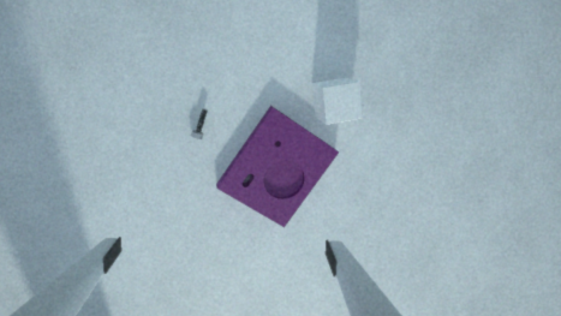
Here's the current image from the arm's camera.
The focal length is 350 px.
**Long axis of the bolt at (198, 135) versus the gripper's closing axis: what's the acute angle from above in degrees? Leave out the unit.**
72

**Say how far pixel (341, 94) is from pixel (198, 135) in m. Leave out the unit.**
0.13

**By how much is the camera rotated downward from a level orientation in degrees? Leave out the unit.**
68

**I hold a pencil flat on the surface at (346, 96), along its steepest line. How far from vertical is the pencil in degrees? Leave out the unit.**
90

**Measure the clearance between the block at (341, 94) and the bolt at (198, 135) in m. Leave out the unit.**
0.10

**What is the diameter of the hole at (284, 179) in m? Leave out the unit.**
0.04

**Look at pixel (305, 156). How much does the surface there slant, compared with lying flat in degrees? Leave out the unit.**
0

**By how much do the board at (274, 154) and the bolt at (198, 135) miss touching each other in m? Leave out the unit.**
0.04

